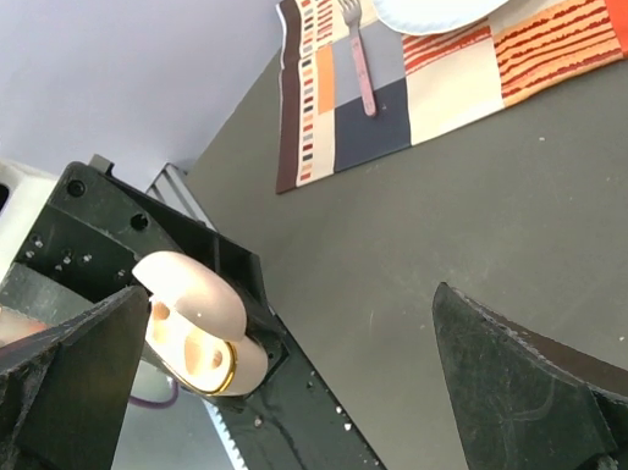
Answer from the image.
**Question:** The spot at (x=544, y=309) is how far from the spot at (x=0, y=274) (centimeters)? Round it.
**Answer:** Around 34cm.

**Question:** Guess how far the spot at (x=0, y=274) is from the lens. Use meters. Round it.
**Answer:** Around 0.21m.

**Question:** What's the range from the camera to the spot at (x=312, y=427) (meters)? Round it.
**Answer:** Around 0.43m.

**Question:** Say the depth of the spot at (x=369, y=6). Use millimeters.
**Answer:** Around 581mm.

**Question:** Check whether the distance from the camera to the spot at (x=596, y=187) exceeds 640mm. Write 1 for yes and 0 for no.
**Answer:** 0

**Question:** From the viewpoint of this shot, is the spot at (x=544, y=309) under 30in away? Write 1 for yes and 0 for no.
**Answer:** 1

